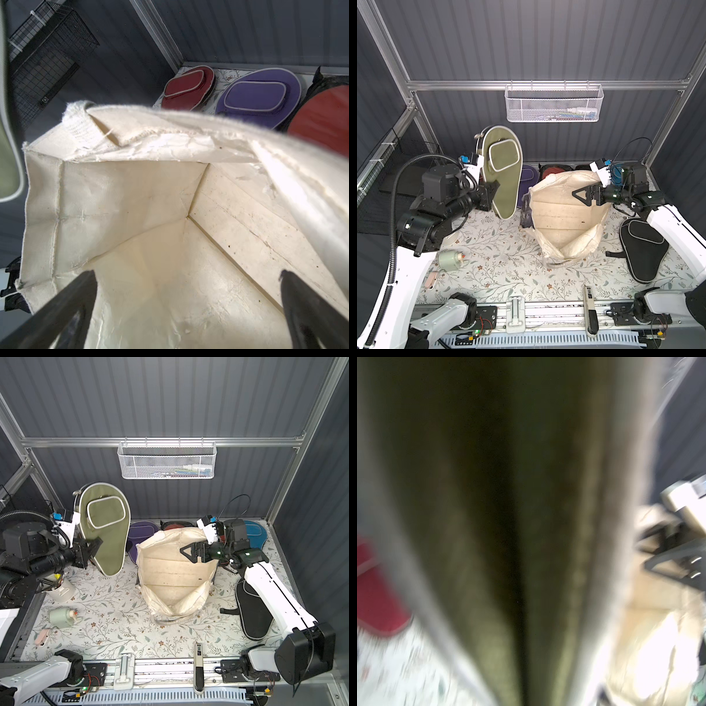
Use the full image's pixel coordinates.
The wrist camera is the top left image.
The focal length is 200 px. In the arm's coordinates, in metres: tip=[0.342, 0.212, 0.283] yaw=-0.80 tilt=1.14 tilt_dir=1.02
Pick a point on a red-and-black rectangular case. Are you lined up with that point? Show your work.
Red-and-black rectangular case: pixel (348, 121)
Going straight down, the gripper lands at: (275, 308)
Error right in the picture ≈ 0.175 m
Error up in the picture ≈ 0.241 m
Picture right, in the arm's axes = (cos(yaw), sin(yaw)) = (cos(-0.80), sin(-0.80)) = (0.697, -0.717)
Picture up, in the arm's axes = (-sin(yaw), cos(yaw)) = (0.717, 0.697)
Move = error right × picture right + error up × picture up = 0.175 × (0.697, -0.717) + 0.241 × (0.717, 0.697) = (0.295, 0.043) m
Target = tip + move = (0.342, 0.212) + (0.295, 0.043) = (0.637, 0.255) m
Length of the move = √(0.295² + 0.043²) = 0.298 m
Lined up (within 0.02 m)? 0.298 ≥ 0.02, so no
